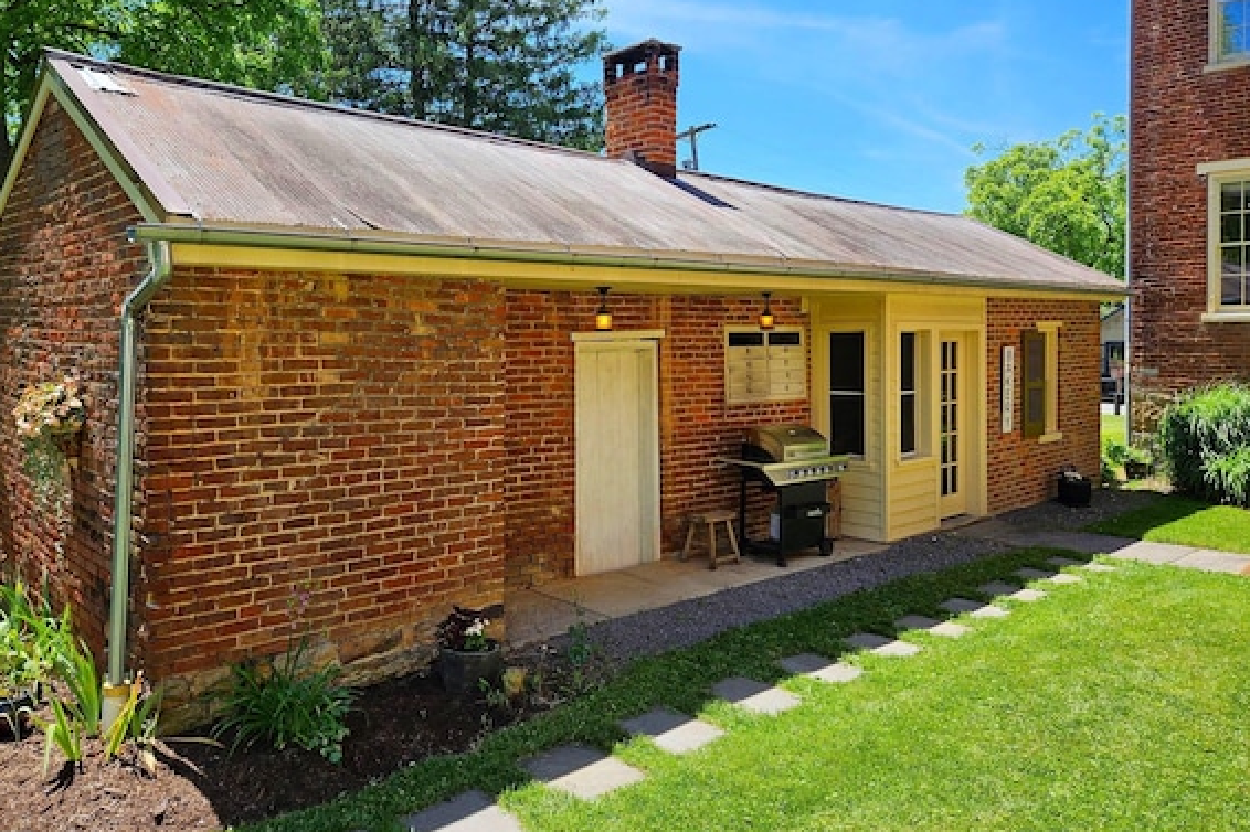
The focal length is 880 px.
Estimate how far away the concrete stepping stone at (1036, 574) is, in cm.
762.1
